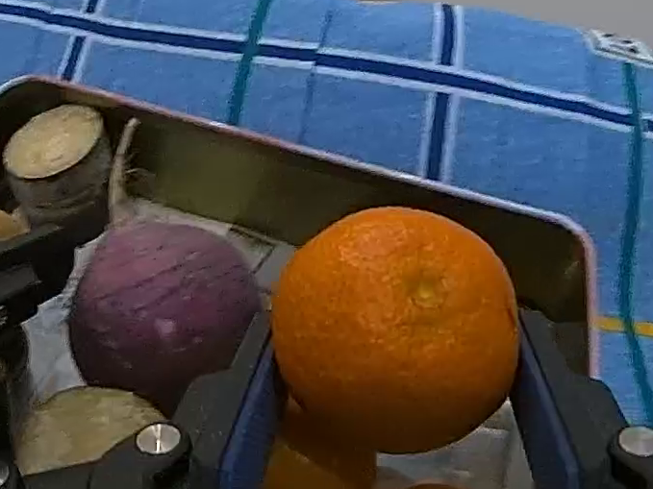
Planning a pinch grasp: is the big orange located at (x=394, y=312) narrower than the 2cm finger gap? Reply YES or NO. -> NO.
